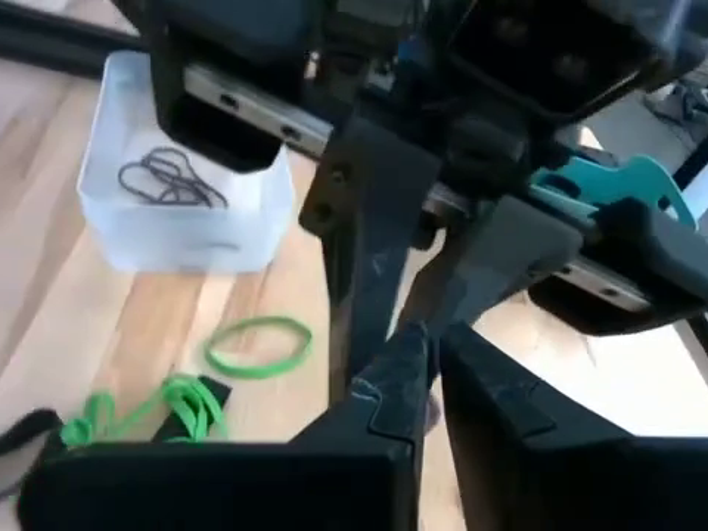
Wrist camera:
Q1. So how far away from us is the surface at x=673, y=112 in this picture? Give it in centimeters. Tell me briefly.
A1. The distance from the camera to the surface at x=673, y=112 is 325.8cm.

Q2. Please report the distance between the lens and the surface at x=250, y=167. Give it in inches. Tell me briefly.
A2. Seen from the camera, the surface at x=250, y=167 lies at a depth of 7.0in.

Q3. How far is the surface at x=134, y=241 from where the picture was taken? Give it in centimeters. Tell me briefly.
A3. The surface at x=134, y=241 lies at roughly 31.4cm from the camera.

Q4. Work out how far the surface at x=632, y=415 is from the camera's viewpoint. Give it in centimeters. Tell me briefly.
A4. The surface at x=632, y=415 has a depth from the camera of 35.0cm.

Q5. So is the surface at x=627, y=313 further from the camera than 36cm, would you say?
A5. no

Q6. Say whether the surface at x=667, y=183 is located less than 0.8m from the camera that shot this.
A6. yes

